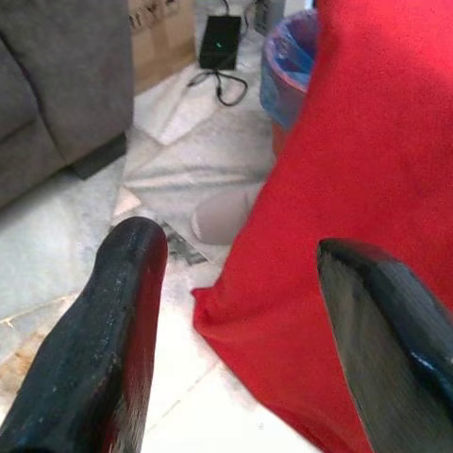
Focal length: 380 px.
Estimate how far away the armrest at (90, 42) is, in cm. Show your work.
Actual size ≈ 19.1 cm
Opposite edges: (27, 79), (129, 21)
Apparent size = sqrt((129 - 27)^2 + (79 - 21)^2) = 117 px
Distance from the camera = focal length * actual size / apparent size = 380 * 19.1 / 117 = 62.0 cm
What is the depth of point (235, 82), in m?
0.96
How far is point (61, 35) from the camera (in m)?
0.56
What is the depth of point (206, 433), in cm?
56.8
